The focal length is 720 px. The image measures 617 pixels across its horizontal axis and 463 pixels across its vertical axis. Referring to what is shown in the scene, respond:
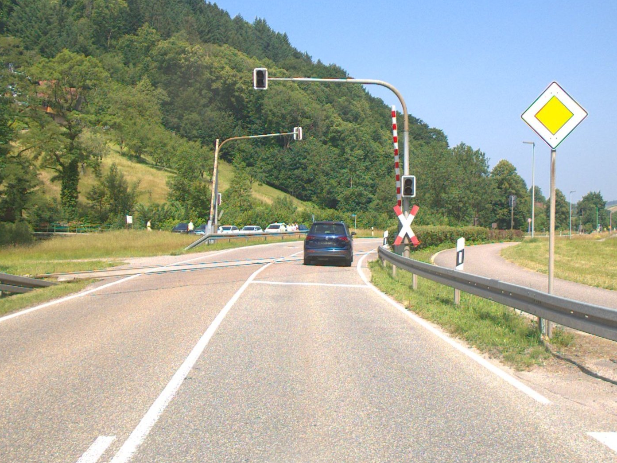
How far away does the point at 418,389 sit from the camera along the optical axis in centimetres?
686

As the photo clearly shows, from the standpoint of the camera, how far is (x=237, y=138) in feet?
129

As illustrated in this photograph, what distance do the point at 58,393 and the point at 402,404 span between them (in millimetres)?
3016

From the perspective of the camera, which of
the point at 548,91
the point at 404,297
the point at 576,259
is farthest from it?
the point at 576,259

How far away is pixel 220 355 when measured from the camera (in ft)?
27.6

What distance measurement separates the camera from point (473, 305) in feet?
38.7

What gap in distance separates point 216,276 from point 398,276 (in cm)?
522

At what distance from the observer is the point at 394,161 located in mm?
23218

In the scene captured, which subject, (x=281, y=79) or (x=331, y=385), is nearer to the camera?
(x=331, y=385)

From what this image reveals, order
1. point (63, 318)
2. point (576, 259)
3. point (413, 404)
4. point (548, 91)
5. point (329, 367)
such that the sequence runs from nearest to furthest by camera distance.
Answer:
point (413, 404) < point (329, 367) < point (548, 91) < point (63, 318) < point (576, 259)

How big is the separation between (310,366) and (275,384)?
0.90 m

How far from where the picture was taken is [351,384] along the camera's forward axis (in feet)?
23.2

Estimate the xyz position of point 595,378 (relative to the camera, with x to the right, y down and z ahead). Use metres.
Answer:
(2.96, 1.44, 7.37)

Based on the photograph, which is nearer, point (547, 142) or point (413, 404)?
point (413, 404)

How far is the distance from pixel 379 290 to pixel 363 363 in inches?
376

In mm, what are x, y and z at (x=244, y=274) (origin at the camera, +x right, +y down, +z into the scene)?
(-1927, 1234, 21541)

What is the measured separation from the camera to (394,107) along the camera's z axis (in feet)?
77.2

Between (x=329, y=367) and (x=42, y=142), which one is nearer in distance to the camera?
(x=329, y=367)

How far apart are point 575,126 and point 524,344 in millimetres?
2646

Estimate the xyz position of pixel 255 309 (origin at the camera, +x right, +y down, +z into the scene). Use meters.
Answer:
(-0.97, 1.35, 13.11)

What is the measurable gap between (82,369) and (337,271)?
16.8 meters

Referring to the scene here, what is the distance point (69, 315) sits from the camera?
11474 millimetres

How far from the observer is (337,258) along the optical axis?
25.9m
